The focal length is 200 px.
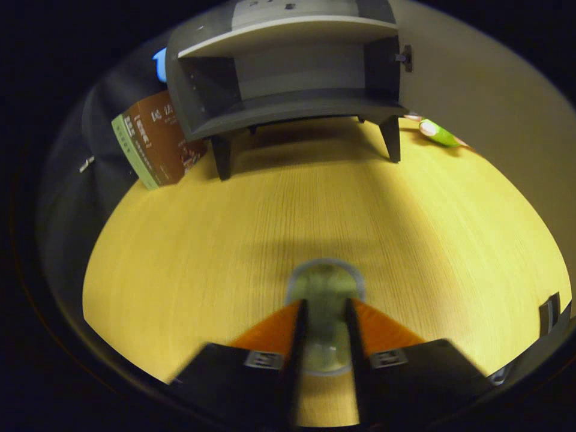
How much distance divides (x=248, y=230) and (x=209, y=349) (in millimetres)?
180

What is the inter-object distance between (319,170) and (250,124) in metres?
0.14

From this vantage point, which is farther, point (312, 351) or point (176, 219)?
point (176, 219)

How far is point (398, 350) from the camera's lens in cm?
5.7

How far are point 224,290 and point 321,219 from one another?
144mm

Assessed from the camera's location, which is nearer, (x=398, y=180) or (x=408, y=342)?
(x=408, y=342)

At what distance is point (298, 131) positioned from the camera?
0.43m

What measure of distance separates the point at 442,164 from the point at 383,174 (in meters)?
0.14

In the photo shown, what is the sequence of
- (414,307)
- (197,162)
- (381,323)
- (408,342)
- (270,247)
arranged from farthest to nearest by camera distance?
(197,162) > (270,247) > (414,307) > (381,323) > (408,342)

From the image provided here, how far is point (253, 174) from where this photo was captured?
32.7 centimetres

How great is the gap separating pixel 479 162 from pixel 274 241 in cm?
44.3

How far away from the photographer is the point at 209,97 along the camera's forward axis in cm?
30.0

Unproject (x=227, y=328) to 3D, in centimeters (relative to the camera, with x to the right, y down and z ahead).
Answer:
(-6.7, 12.3, 15.8)

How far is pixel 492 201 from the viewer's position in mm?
181

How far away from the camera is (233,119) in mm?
267

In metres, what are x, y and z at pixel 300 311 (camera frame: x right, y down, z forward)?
(0.006, 0.078, 0.125)

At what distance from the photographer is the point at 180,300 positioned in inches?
7.44

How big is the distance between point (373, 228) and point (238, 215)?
17.5 cm

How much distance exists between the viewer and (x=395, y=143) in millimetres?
266

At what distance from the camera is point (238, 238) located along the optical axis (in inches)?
9.28

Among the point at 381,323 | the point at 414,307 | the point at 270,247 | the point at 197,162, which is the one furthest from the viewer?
the point at 197,162

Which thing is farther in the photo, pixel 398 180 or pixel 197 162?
pixel 197 162

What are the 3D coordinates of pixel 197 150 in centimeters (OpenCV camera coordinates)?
(-24.2, -18.9, 44.5)
